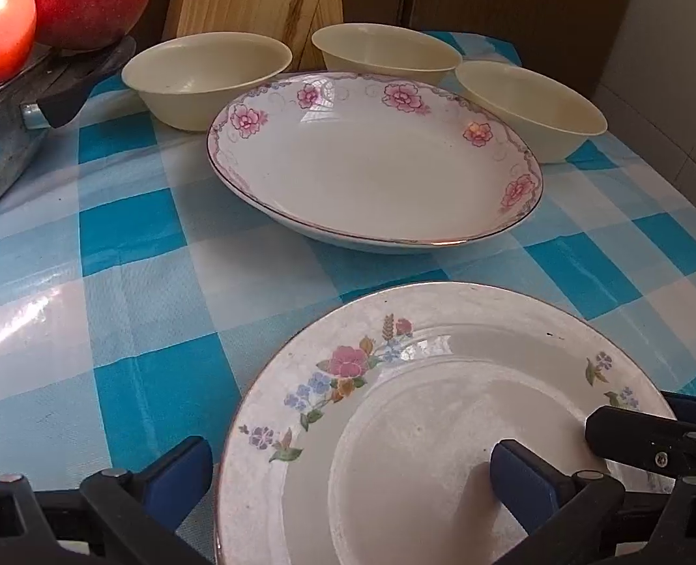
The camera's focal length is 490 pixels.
In terms of distance to the camera, which is greater: the surface at [189, 14] or the surface at [555, 493]? The surface at [189, 14].
In terms of distance to the camera, which is greater: the surface at [180, 225] or the surface at [695, 175]? The surface at [695, 175].
In terms of distance to the camera, which is greater: the surface at [356, 226] or the surface at [329, 558]? The surface at [356, 226].
Estimate the camera's range to the surface at [551, 277]. In m, please. 0.242 metres.
Give me the direct distance from the surface at [555, 493] to the surface at [189, 14]. In m, please. 0.376 metres.
What distance is there between the surface at [180, 225] and the surface at [329, 558]? In m, please. 0.179 metres.
Based on this photo, what's the distance between the surface at [356, 226] and the surface at [551, 277]? In m, please. 0.107 metres.
